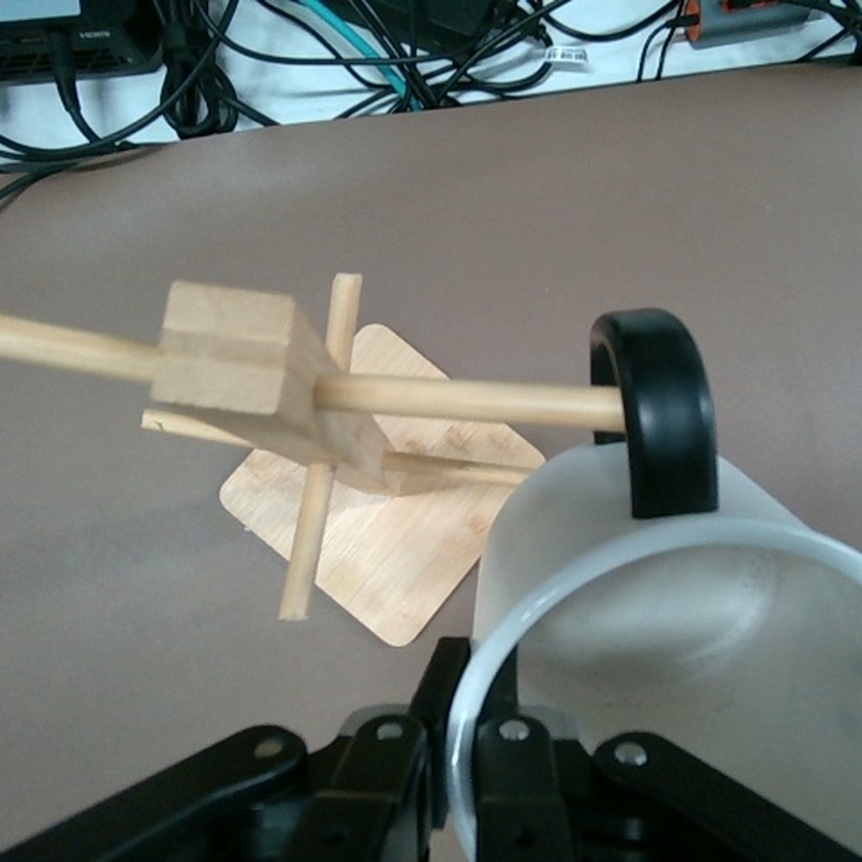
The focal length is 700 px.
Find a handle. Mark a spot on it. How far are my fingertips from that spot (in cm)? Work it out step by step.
Where the fingertips would meet: at (472, 701), depth ≈ 16.4 cm
Handle: at (643, 354), depth ≈ 12.8 cm
Ahead = object depth − fingertip depth = 12.8 − 16.4 = -3.6 cm
Right of the fingertips ≈ 3.4 cm
Down from the fingertips ≈ -7.8 cm
Straight-line distance = √(ahead² + right² + down²) = √((-3.6)² + 3.4² + (-7.8)²) = 9.2 cm
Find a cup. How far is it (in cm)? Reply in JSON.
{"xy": [722, 629], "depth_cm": 20.0}
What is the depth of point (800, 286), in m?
0.518
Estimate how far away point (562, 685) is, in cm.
20.9
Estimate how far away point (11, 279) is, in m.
0.467
